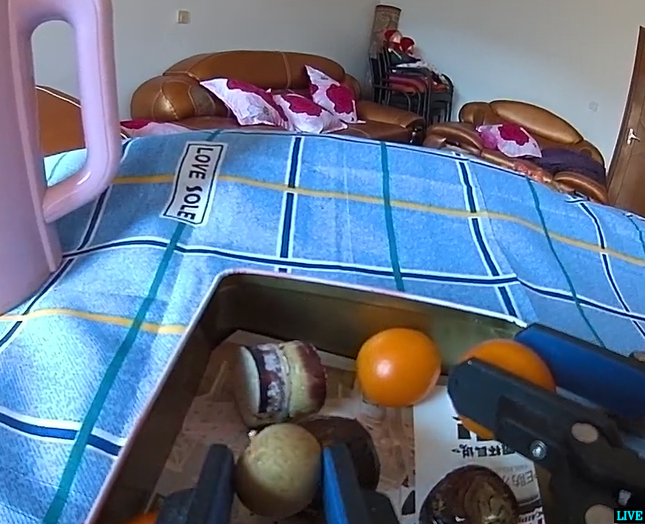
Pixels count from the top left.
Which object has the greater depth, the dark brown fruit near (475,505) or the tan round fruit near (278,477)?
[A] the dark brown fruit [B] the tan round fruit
A
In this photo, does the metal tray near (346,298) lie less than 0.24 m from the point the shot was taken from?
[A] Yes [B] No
A
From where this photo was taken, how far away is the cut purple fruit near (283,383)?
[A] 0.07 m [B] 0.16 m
B
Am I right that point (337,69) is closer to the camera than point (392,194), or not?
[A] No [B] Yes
A
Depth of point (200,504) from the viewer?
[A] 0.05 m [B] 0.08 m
B
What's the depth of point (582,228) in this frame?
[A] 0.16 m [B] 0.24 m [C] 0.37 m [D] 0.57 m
C
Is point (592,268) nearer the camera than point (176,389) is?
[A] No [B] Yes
A
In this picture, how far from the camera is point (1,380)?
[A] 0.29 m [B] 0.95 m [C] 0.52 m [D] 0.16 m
D
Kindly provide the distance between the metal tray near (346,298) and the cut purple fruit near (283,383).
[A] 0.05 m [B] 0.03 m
A
